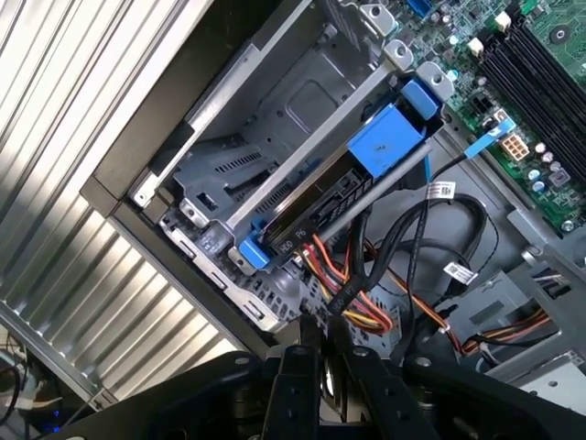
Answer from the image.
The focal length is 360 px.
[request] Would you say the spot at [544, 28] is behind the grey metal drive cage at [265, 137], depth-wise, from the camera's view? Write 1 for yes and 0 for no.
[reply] 0
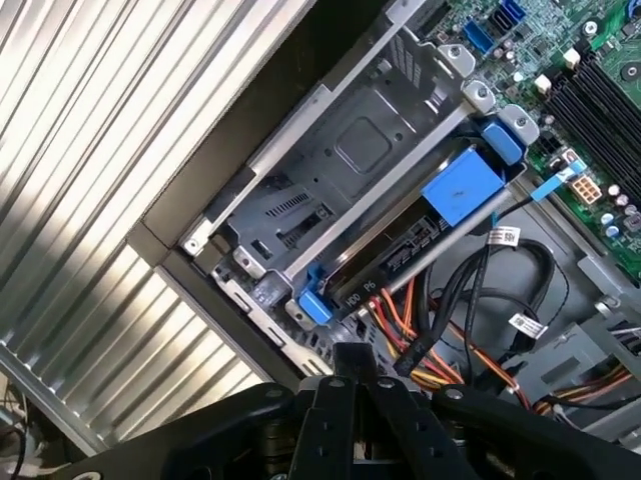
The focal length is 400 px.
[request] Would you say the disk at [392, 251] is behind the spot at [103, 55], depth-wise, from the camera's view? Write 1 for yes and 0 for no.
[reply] 0
